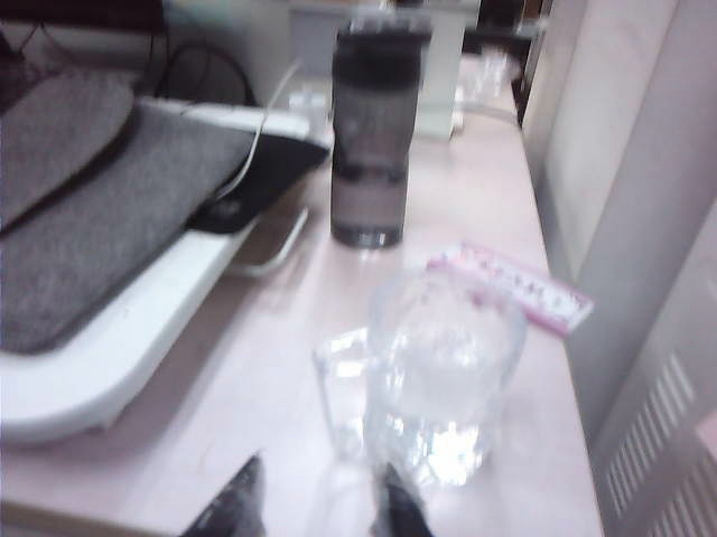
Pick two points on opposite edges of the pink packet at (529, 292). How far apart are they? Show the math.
Real size ~ 12.9 cm
Edges: (448, 250), (582, 320)
Size in the image = sqrt((582 - 448)**2 + (320 - 250)**2) = 151 px
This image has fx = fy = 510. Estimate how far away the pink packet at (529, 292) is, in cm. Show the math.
Depth = focal length * real size / size in the image = 510 * 12.9 / 151 = 43.6 cm
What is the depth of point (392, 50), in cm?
38.3
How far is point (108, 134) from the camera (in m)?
0.427
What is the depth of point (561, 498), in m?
0.279
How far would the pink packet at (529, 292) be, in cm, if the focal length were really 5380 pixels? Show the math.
Depth = focal length * real size / size in the image = 5380 * 12.9 / 151 = 459.6 cm
